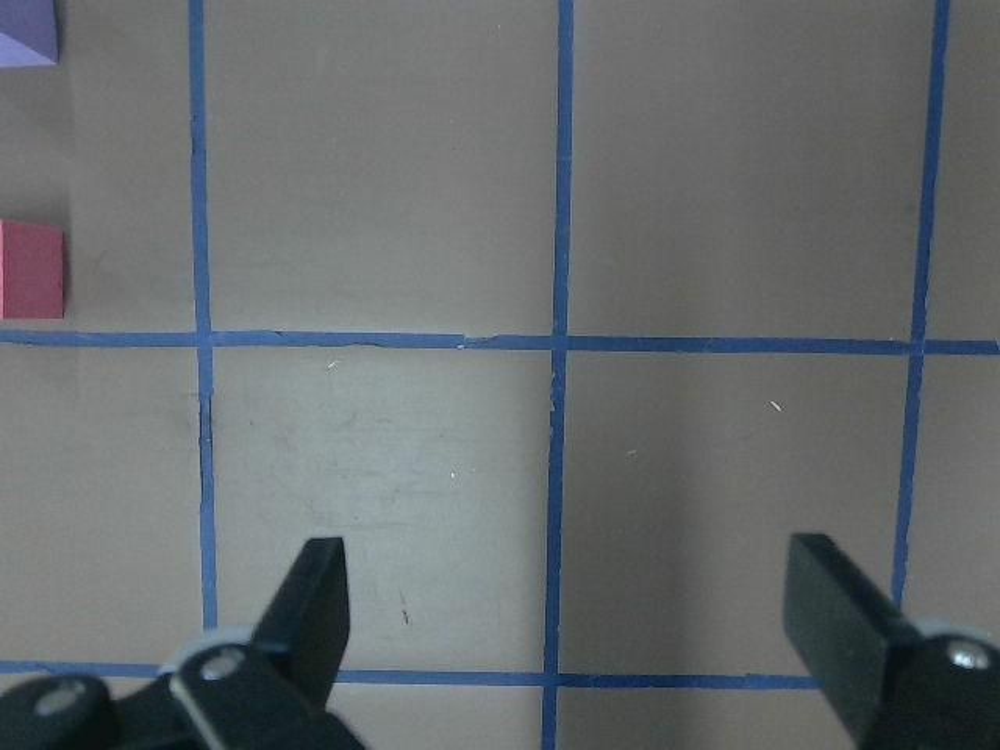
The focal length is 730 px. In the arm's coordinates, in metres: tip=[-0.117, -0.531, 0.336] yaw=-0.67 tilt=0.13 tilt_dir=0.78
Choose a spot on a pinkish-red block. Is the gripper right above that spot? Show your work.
Pinkish-red block: at (28, 246)
Spot straight below the gripper: (534, 390)
Offset right in the picture ≈ -0.317 m
Offset up in the picture ≈ 0.100 m
Picture right, in the arm's axes = (cos(yaw), sin(yaw)) = (cos(-0.67), sin(-0.67)) = (0.784, -0.621)
Picture up, in the arm's axes = (-sin(yaw), cos(yaw)) = (0.621, 0.784)
Move = offset right × picture right + offset up × picture up = -0.317 × (0.784, -0.621) + 0.100 × (0.621, 0.784) = (-0.186, 0.275) m
New position = tip + move = (-0.117, -0.531) + (-0.186, 0.275) = (-0.303, -0.256) m
Distance to move = √((-0.186)² + 0.275²) = 0.332 m
Lined up (within 0.02 m)? 0.332 ≥ 0.02, so no
